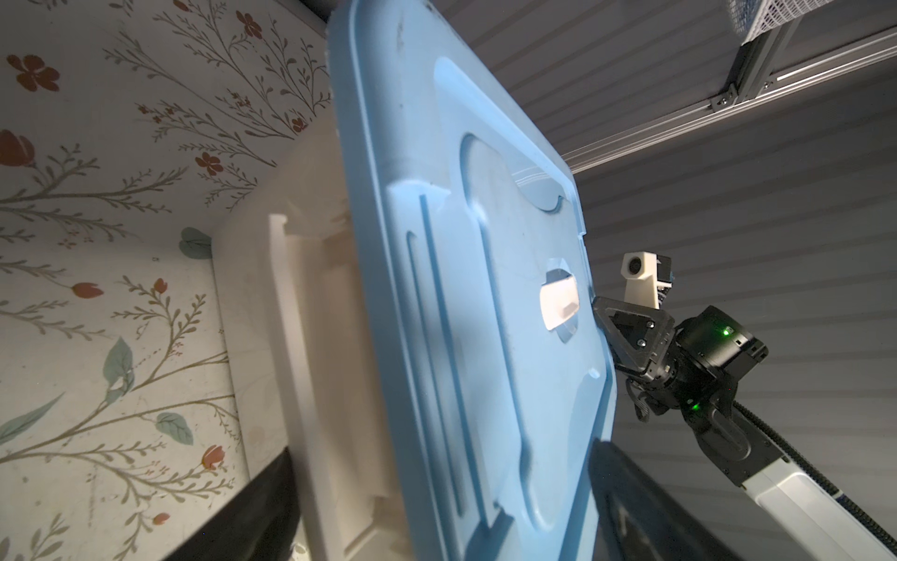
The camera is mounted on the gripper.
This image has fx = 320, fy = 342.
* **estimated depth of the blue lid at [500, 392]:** 11.1 cm.
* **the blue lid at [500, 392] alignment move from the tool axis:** Right: 1.9 cm / up: 0.5 cm.
